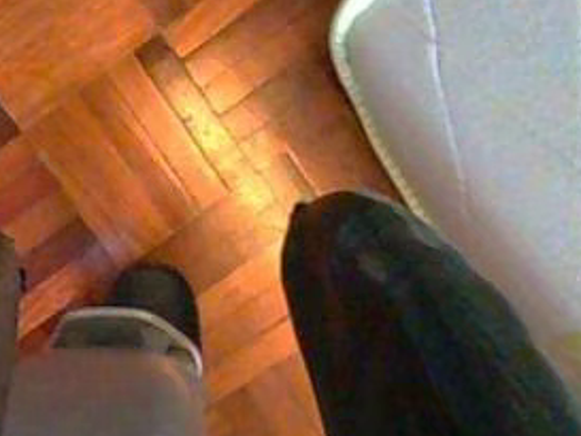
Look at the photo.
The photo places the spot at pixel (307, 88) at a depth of 26 inches.
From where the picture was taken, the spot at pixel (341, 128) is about 26 inches away.
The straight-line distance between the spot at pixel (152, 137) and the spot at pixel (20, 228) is 5 inches.
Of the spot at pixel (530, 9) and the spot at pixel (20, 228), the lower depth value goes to the spot at pixel (530, 9).
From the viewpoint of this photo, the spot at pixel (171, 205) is 25 inches away.
